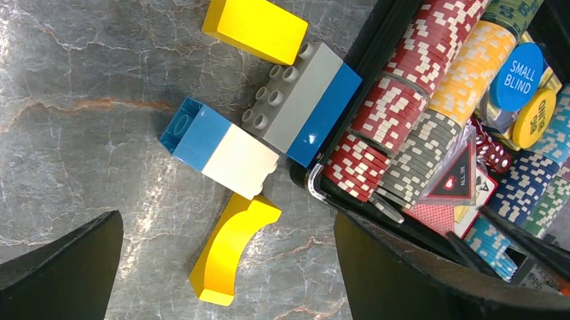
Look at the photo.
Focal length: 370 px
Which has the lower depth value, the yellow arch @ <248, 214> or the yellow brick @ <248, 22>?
yellow brick

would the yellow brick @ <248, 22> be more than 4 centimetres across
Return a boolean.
false

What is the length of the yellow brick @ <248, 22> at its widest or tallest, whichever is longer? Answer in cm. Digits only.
5.4

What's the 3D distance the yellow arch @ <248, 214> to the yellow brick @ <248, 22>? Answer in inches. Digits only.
4.5

